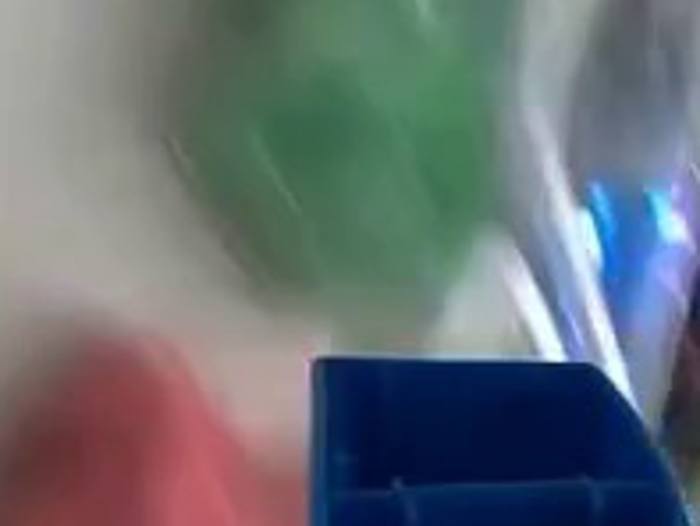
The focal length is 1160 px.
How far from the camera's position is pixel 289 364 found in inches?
19.56

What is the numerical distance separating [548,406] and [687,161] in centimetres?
42.8

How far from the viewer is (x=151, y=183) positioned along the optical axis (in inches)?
16.13

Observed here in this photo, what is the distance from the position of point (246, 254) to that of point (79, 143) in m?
0.091

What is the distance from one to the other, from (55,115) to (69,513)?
127 mm

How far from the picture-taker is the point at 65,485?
1.062 feet

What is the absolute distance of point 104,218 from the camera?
0.389 m

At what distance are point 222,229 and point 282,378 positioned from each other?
0.080 m

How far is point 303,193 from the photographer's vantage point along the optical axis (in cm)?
41.1

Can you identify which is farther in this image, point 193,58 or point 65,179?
point 193,58

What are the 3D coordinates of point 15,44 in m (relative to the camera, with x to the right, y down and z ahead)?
(-0.099, -0.064, 0.352)

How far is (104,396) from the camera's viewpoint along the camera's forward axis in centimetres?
34.4

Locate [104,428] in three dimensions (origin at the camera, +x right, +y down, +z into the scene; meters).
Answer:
(-0.071, 0.048, 0.332)

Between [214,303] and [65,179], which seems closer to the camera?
[65,179]

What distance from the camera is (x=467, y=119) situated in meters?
0.416

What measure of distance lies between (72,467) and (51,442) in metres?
0.015

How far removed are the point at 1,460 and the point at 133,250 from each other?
92mm

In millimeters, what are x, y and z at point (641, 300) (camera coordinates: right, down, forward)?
(122, 17, 485)

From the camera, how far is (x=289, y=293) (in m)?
0.458

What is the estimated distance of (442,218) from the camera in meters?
0.420
